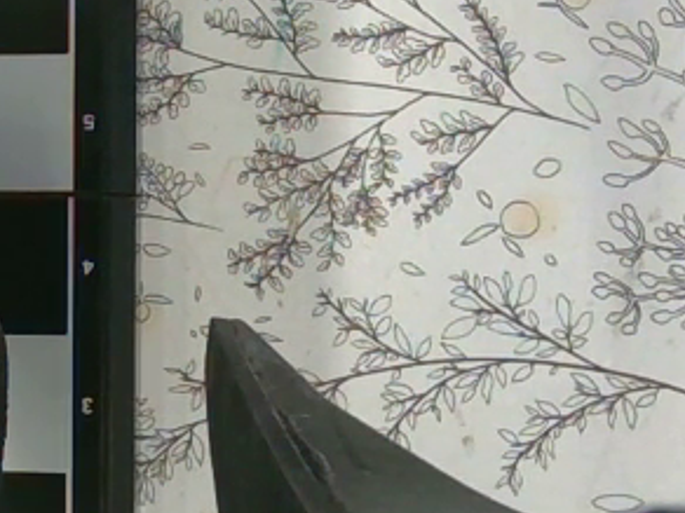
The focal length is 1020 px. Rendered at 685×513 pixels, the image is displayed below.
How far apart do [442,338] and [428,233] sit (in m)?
0.025

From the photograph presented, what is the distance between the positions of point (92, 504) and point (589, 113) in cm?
14.9

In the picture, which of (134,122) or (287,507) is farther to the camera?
(134,122)

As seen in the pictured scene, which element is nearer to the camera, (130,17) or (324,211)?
(130,17)

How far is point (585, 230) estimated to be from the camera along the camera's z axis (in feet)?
0.845

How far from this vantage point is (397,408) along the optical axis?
0.253 meters

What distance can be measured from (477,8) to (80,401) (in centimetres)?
13.3

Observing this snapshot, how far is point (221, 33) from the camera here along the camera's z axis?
0.807 feet

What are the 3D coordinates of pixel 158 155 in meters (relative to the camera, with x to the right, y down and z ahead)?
(-0.045, -0.025, 0.244)

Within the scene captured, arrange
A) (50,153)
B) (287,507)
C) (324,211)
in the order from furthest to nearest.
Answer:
(324,211) > (50,153) > (287,507)

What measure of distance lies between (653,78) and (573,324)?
0.200 feet

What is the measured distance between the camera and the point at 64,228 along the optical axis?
22.6cm

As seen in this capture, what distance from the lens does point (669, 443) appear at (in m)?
0.261

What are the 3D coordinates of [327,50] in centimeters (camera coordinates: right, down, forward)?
(-0.5, -5.0, 24.9)

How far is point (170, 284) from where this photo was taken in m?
0.245

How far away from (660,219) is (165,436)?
128mm

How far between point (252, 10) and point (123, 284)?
0.074 m

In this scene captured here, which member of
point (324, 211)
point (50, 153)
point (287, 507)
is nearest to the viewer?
point (287, 507)

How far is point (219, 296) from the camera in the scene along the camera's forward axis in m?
0.247

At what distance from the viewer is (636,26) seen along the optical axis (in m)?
0.258

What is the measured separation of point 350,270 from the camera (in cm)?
25.1

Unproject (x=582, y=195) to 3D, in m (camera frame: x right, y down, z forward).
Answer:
(0.055, -0.015, 0.257)

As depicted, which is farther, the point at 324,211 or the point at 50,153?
the point at 324,211
